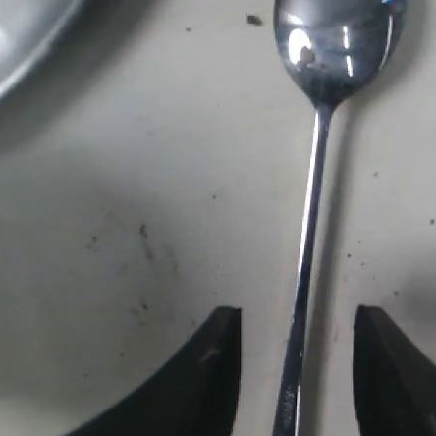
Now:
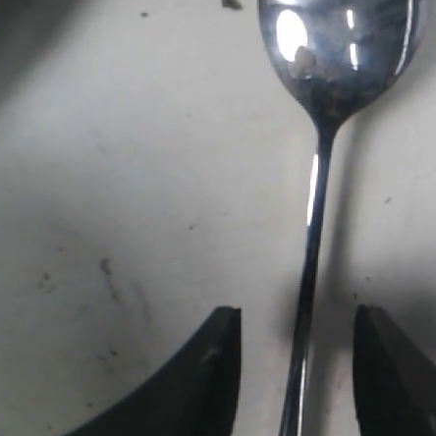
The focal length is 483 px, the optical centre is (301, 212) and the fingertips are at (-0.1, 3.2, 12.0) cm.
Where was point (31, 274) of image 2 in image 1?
[82, 235]
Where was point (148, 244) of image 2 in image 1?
[179, 211]
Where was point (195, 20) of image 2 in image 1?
[226, 33]
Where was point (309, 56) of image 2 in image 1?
[310, 54]
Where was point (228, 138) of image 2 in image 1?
[246, 124]
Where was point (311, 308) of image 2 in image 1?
[310, 269]
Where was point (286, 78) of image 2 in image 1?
[292, 71]
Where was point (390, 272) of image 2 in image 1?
[379, 237]
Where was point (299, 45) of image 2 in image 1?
[302, 46]
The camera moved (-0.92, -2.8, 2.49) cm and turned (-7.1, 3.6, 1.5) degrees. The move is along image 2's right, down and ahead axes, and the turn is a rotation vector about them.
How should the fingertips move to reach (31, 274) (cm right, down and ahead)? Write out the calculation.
In image 1: (82, 235)
Lens distortion: small
Without the rotation = (82, 235) rotated by (7.1, -3.6, -1.5) degrees = (44, 181)
Shift in y = 181 - 274 = -93 px
Pixels from centre = 181 - 212 = -31 px
Depth = (focal length · move down - pixels from centre · move ahead) / shift = (483 · (-2.8) - (-31) · 2.49) / (-93) = (-1352.4 - (-77.19)) / (-93) = -1275.21 / (-93) = 13.7 cm
Right of the camera ≈ -7.5 cm
Down from the camera ≈ 1.7 cm
Offset = (right, down, depth) - fingertips = (-7.5, 1.7, 13.7) - (-0.1, 3.2, 12.0) = (-7.4, -1.5, 1.7) cm
If I closed now, would that point be between the fingertips? no
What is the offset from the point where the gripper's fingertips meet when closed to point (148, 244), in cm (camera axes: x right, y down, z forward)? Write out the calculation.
In image 1: (179, 211)
Lens distortion: small
Without the rotation = (179, 211) rotated by (7.1, -3.6, -1.5) degrees = (144, 154)
Shift in y = 154 - 244 = -90 px
Pixels from centre = 154 - 212 = -58 px
Depth = (focal length · move down - pixels from centre · move ahead) / shift = (483 · (-2.8) - (-58) · 2.49) / (-90) = (-1352.4 - (-144.42)) / (-90) = -1207.98 / (-90) = 13.4 cm
Right of the camera = (x - centre x) · depth / focal length = (148 - 301) · 13.4 / 483 = -4.2 cm
Down from the camera = (y - centre y) · depth / focal length = (244 - 212) · 13.4 / 483 = 0.9 cm
Offset = (right, down, depth) - fingertips = (-4.2, 0.9, 13.4) - (-0.1, 3.2, 12.0) = (-4.1, -2.3, 1.4) cm
If I closed now, would that point be between the fingertips? no
